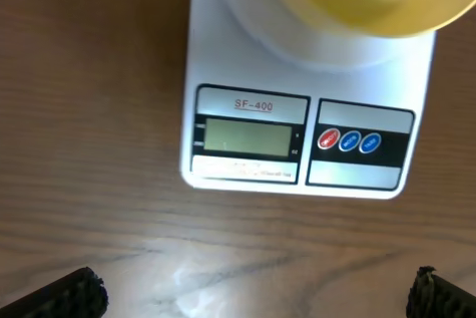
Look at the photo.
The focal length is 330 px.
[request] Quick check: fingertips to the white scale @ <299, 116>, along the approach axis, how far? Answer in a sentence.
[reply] The white scale @ <299, 116> lies ahead of the gripper tips, along the gripper axis, by 0.123 m.
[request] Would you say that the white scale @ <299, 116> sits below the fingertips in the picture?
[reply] No.
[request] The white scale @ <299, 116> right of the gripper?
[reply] Yes.
